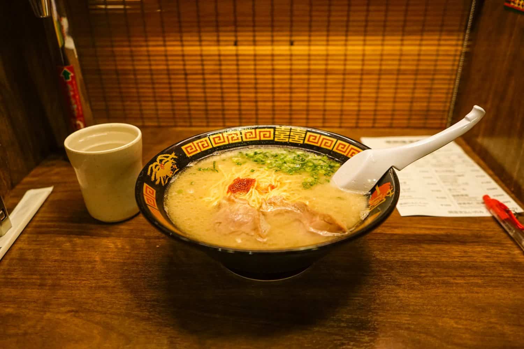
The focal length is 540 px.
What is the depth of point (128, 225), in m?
0.51
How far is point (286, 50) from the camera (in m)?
0.67
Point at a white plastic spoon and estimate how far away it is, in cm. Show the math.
Pixel: (397, 156)
Edge pixels: (333, 184), (485, 112)
Span in the image = sqrt((485 - 333)^2 + (184 - 112)^2) = 168 px
Physical span: about 14.0 cm
Depth = focal length * physical span / span in the image = 540 * 14.0 / 168 = 45.0 cm
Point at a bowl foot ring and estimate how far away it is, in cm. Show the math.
Pixel: (267, 274)
Edge pixels: (224, 267), (308, 268)
Span in the image = sqrt((308 - 224)^2 + (268 - 267)^2) = 84 px
Physical span: about 6.8 cm
Depth = focal length * physical span / span in the image = 540 * 6.8 / 84 = 43.7 cm
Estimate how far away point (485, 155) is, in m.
0.62
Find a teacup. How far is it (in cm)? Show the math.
Pixel: (107, 168)
Edge pixels: (101, 124), (114, 221)
Span in the image = sqrt((114 - 101)^2 + (221 - 124)^2) = 98 px
Physical span: about 9.1 cm
Depth = focal length * physical span / span in the image = 540 * 9.1 / 98 = 50.1 cm
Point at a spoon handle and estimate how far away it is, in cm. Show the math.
Pixel: (432, 142)
Edge pixels: (390, 162), (485, 113)
Span in the image = sqrt((485 - 390)^2 + (162 - 113)^2) = 107 px
Physical span: about 8.8 cm
Depth = focal length * physical span / span in the image = 540 * 8.8 / 107 = 44.4 cm
